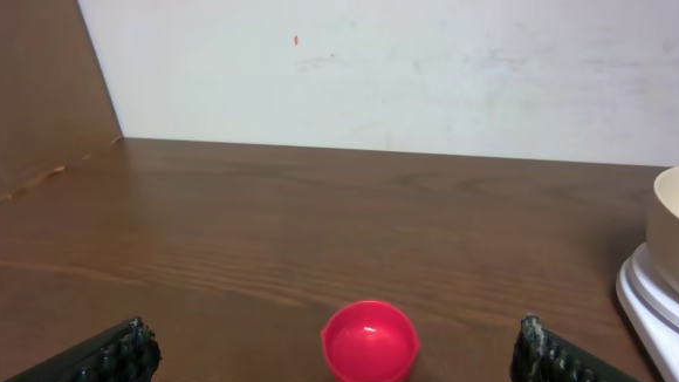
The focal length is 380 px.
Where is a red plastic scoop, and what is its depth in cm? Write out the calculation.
Pixel: (370, 339)
Edge pixels: (331, 370), (418, 346)
Size in the image = √((418 - 331)² + (370 - 346)²) = 90 px
True size ≈ 6.1 cm
Distance from the camera = focal length · true size / size in the image = 380 · 6.1 / 90 = 25.8 cm
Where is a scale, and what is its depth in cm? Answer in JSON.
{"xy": [669, 321], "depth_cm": 27.2}
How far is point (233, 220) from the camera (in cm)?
44.7
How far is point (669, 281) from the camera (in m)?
0.27
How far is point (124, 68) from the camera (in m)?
0.63
